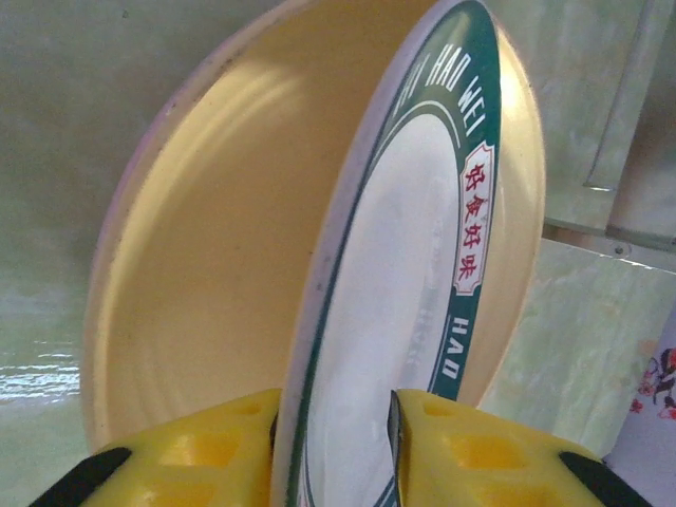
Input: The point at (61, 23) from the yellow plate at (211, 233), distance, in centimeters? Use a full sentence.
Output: The segment joining the point at (61, 23) and the yellow plate at (211, 233) has a length of 6.4 cm.
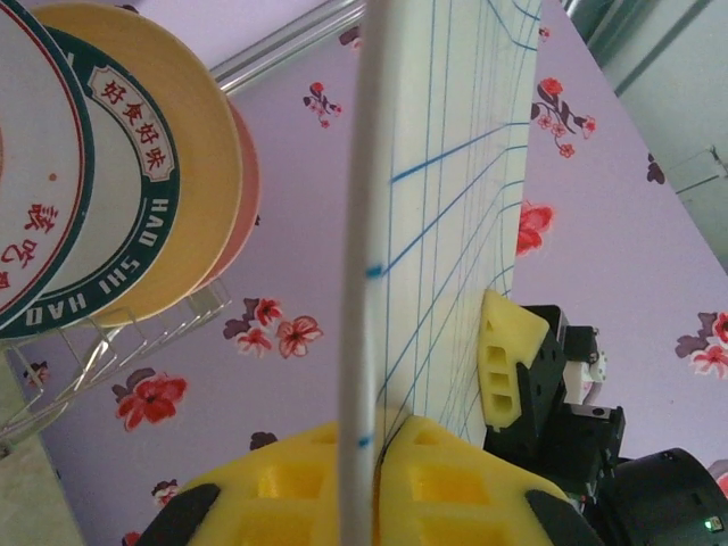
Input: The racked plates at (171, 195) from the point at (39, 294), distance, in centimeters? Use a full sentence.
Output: The segment joining the racked plates at (171, 195) and the point at (39, 294) has a length of 10.5 cm.
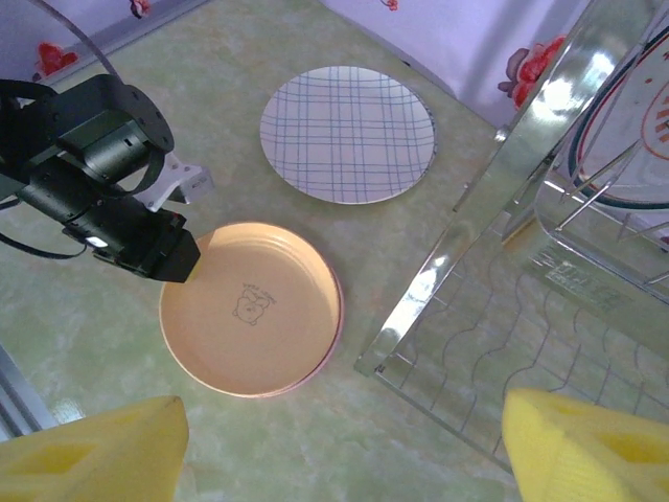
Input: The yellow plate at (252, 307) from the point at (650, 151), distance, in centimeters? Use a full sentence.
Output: The segment joining the yellow plate at (252, 307) and the point at (650, 151) has a length of 41.0 cm.
